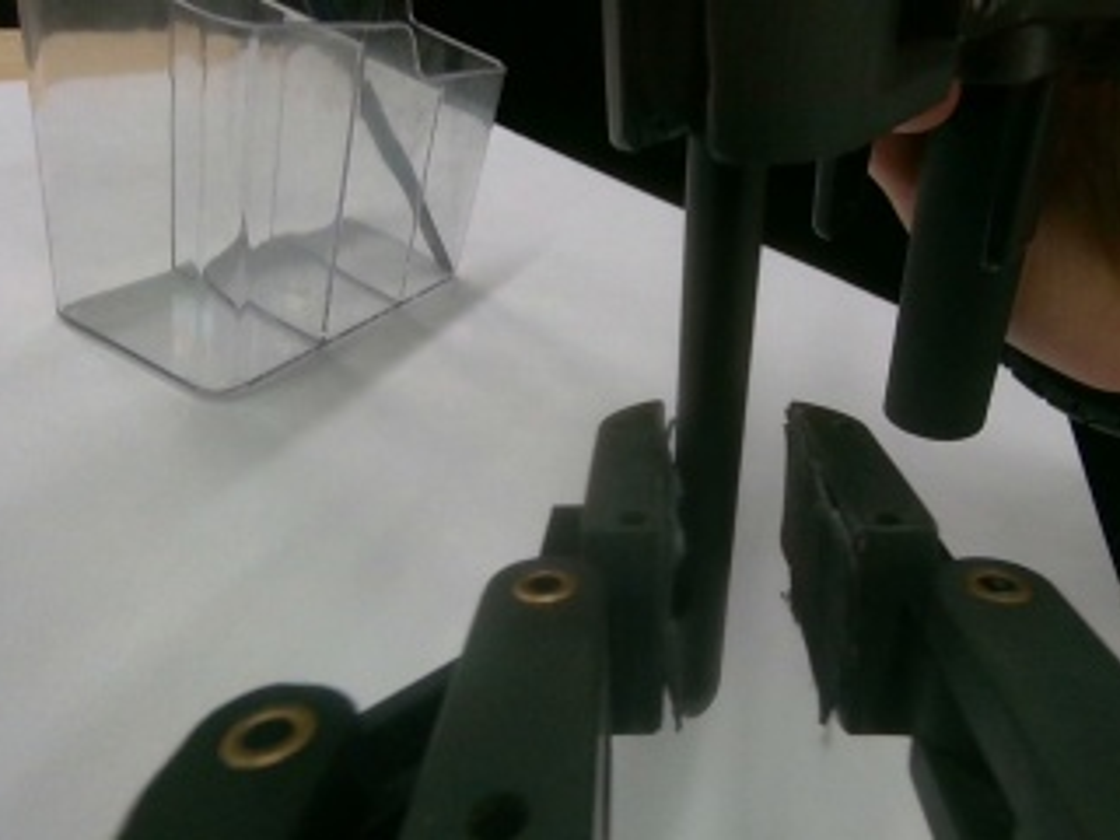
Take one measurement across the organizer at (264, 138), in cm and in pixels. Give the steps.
Physical size ~ 12.5 cm
Opposite edges: (43, 196), (470, 196)
Apparent size = 470 - 43 = 427 px
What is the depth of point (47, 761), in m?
0.130
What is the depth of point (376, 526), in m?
0.195
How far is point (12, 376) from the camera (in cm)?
19.2
